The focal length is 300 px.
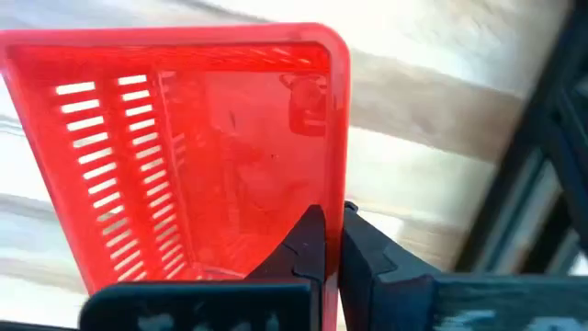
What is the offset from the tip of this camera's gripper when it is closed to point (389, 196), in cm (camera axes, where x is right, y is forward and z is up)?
(5.3, 10.2, -0.2)

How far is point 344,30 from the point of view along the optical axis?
0.565ft

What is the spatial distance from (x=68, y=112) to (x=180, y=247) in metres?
0.097

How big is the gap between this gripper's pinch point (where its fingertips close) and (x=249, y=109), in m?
0.081

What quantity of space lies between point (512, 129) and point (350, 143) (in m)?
0.119

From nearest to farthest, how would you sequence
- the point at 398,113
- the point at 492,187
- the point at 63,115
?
the point at 63,115 < the point at 398,113 < the point at 492,187

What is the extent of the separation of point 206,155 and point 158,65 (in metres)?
0.054

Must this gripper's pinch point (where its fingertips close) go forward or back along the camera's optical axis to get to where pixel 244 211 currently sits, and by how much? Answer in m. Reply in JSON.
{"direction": "forward", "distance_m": 0.071}

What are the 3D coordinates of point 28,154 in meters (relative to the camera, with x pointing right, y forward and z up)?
(-0.155, 0.169, 0.007)

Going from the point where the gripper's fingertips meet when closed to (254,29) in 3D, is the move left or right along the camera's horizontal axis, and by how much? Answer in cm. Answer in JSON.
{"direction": "left", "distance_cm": 2.2}

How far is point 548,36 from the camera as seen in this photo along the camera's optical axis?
18.6cm

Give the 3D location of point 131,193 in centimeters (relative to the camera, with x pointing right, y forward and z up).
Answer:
(-8.5, 15.1, -1.4)

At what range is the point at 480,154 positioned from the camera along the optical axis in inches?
8.35

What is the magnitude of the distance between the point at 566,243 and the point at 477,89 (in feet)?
0.418

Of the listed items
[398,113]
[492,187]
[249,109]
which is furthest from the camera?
[492,187]

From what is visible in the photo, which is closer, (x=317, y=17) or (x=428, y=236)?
(x=317, y=17)

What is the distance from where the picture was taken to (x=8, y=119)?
0.162 metres

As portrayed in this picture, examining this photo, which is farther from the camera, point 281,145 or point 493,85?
point 493,85

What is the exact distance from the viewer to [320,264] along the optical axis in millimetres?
65

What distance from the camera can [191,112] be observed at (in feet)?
0.546

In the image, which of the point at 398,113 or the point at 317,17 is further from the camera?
the point at 398,113

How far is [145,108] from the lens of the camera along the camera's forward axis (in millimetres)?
157

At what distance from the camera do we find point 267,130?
0.163m

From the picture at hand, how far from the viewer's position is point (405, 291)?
4.8 cm

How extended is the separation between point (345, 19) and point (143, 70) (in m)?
0.114

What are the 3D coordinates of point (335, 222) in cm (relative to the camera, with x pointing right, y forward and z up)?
(1.0, 8.4, -1.6)

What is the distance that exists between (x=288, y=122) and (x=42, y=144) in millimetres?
104
